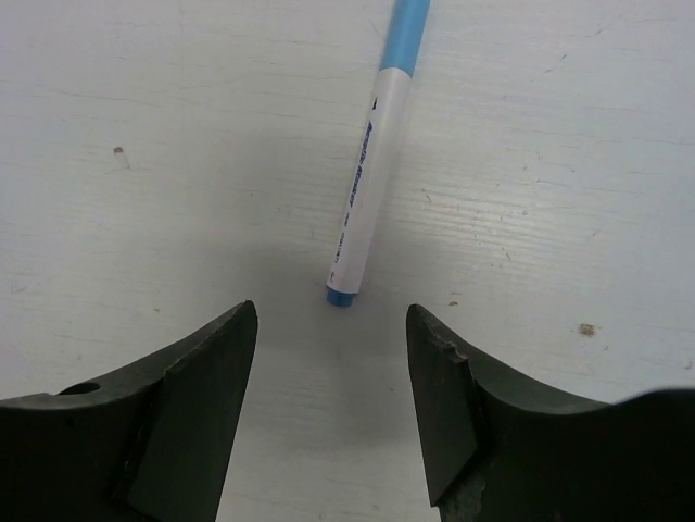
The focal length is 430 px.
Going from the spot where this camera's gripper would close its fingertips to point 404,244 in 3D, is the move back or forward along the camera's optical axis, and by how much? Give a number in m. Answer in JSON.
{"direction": "forward", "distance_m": 0.023}

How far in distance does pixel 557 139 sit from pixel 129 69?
173mm

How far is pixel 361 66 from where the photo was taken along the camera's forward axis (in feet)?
0.542

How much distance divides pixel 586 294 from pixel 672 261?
35mm

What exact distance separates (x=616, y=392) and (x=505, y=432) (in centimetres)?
15.0

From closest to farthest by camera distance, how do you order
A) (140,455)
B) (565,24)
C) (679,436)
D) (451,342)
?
(679,436)
(140,455)
(451,342)
(565,24)

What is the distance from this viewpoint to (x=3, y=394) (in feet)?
0.626

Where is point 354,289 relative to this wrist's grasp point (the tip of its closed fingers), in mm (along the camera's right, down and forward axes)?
(9, -8, 18)

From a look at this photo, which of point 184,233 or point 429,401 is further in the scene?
point 184,233

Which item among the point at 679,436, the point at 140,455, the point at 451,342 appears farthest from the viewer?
the point at 451,342

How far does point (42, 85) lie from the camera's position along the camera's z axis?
0.173 metres

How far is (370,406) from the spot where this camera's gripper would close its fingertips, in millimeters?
56

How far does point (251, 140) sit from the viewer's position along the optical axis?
17.1 centimetres

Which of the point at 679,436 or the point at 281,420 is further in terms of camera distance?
the point at 281,420

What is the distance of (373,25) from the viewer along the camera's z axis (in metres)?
0.163

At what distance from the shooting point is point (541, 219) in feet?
0.552

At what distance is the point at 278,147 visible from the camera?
0.559 ft

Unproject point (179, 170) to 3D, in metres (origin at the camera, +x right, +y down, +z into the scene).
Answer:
(-0.069, -0.040, 0.174)

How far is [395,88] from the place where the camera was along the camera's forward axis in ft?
0.513

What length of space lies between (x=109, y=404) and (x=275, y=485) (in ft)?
0.482

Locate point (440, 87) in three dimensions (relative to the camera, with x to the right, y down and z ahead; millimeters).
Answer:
(36, -70, 164)

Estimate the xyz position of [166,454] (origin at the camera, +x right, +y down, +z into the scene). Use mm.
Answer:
(-34, 35, 78)

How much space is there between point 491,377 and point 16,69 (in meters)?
0.213

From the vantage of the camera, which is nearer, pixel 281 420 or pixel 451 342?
pixel 451 342

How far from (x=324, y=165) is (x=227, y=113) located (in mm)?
44

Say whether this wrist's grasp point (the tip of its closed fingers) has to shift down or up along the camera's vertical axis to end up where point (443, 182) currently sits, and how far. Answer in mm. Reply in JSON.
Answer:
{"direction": "up", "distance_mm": 50}

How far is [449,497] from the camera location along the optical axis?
0.089 meters
